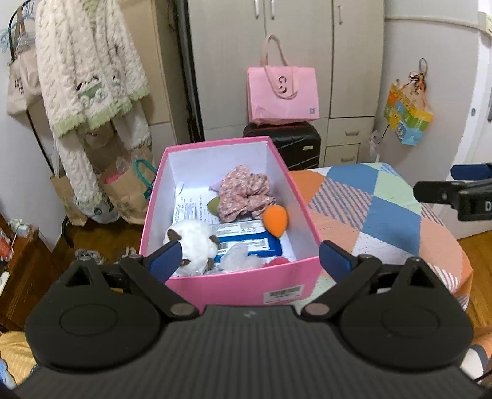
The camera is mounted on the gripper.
If this photo were flipped left to right, would the orange teardrop sponge appear to the left or right of the white plush toy?
Answer:
Left
After turning the image a quarter turn clockwise, would the orange teardrop sponge sit below or above the white plush toy?
Answer:
Below
